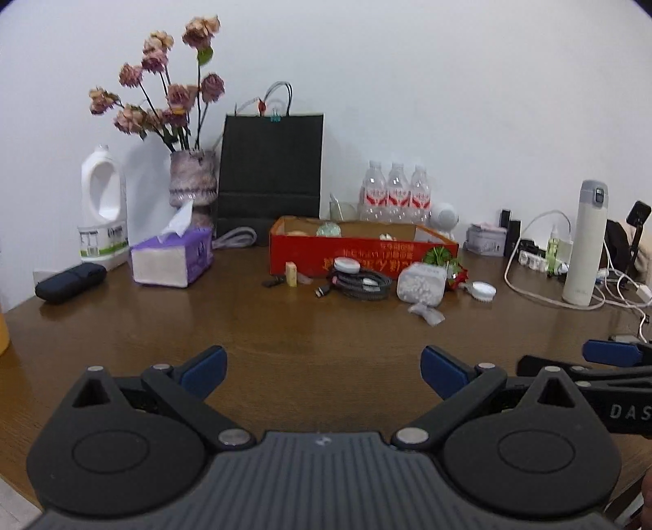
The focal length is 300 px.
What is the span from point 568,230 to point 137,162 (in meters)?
1.48

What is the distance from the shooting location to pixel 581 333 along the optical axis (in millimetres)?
318

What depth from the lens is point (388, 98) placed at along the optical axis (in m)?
0.73

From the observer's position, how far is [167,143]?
649 millimetres

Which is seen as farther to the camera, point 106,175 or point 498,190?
point 498,190

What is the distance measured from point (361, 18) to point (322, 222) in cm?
63.9

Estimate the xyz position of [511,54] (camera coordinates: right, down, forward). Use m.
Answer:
(0.614, -0.723, 0.663)

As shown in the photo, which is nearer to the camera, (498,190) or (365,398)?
(365,398)

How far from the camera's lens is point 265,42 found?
2.226ft

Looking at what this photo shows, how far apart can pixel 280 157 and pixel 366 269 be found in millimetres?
374

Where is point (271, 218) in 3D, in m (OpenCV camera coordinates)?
(-0.129, -0.131, 0.715)

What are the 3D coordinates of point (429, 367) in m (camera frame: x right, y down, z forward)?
(0.046, 0.042, 0.125)

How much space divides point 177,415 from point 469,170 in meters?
0.92

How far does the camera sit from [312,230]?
2.300ft

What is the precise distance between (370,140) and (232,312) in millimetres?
626

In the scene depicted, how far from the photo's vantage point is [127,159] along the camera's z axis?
77.1cm

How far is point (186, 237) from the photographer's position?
0.42 metres

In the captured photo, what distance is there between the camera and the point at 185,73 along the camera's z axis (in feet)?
2.29

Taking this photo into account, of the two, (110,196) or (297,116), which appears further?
(297,116)

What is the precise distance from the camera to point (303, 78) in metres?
0.72

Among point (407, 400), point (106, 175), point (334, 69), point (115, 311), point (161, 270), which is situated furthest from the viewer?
point (334, 69)

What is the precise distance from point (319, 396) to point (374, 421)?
0.05 metres

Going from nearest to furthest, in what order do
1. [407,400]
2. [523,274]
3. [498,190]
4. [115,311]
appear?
[407,400], [115,311], [523,274], [498,190]
